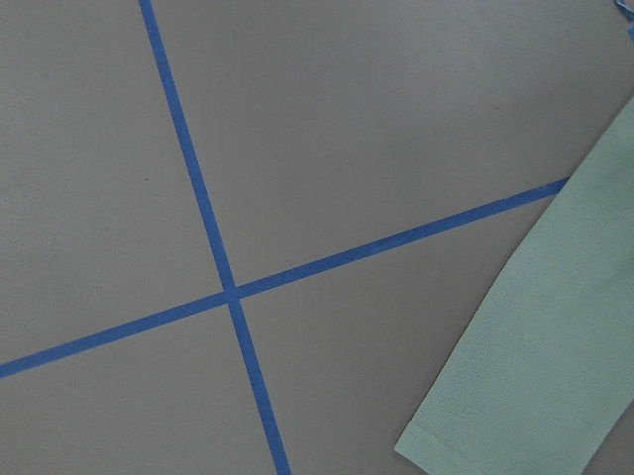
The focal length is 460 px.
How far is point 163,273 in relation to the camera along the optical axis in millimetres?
361

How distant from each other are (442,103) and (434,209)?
0.092 metres

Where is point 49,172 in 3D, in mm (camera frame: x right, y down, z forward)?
(-219, -55, 376)

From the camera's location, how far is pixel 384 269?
1.186ft

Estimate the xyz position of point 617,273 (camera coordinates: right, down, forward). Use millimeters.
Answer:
(235, 26, 359)

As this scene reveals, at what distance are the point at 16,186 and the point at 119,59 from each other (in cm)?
13.6

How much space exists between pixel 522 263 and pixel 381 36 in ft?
0.738

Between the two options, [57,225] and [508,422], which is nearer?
[508,422]

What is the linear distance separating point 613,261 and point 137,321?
1.228ft

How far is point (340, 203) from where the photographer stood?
0.371 meters

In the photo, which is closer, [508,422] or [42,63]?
[508,422]

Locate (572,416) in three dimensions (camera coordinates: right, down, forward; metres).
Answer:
(0.189, 0.131, 0.341)

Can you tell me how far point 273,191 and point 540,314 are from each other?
0.229m

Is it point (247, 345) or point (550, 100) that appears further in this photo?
point (550, 100)

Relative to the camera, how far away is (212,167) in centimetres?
37.7

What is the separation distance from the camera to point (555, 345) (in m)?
0.350

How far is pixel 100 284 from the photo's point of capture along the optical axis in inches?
14.15

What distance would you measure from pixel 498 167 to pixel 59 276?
36.1 centimetres

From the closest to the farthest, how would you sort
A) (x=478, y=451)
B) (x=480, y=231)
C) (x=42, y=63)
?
1. (x=478, y=451)
2. (x=480, y=231)
3. (x=42, y=63)

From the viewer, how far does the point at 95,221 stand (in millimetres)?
369

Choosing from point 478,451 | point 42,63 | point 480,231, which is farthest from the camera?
point 42,63

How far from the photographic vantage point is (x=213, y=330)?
35.3 centimetres

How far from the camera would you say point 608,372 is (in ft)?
1.136
